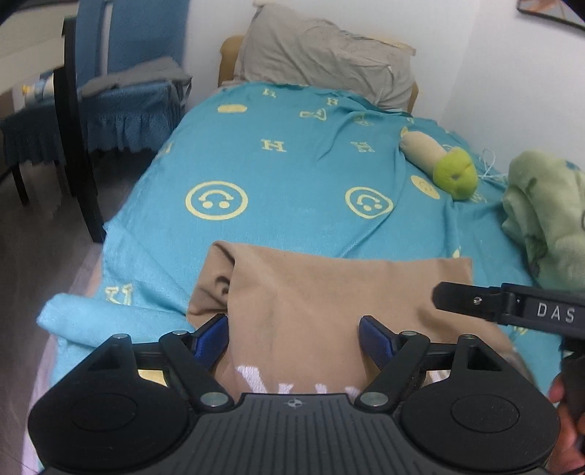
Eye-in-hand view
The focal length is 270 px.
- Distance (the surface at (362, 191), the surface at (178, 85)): 77.9 cm.
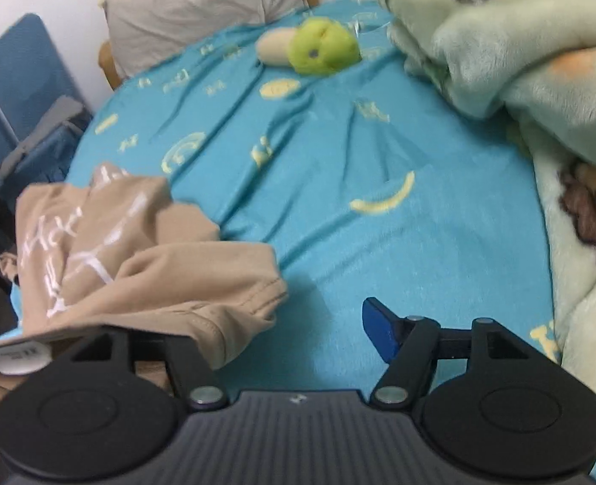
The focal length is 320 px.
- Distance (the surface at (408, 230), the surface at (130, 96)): 79.1 cm.
